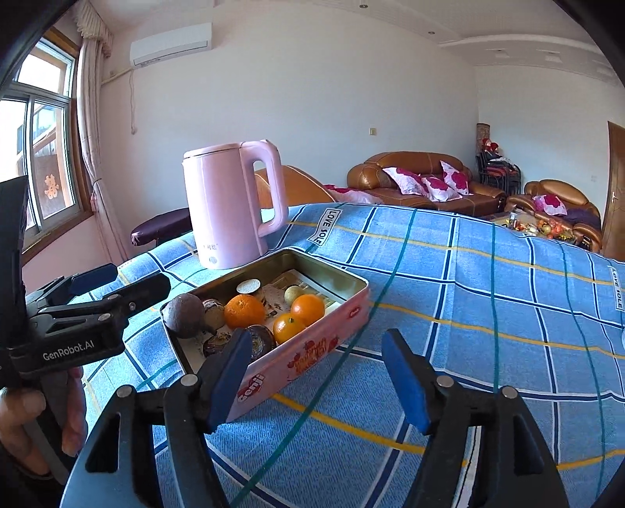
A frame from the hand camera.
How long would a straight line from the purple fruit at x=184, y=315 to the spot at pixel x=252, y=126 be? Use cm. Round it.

~225 centimeters.

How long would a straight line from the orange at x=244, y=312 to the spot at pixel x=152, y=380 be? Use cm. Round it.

~13 centimeters.

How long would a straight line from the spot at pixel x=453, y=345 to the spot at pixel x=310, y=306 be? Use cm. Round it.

~16 centimeters.

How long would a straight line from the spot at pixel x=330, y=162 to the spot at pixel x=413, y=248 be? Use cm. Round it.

~229 centimeters.

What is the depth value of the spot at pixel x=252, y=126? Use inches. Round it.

~76 inches.

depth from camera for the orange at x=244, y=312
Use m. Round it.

~0.24 meters.

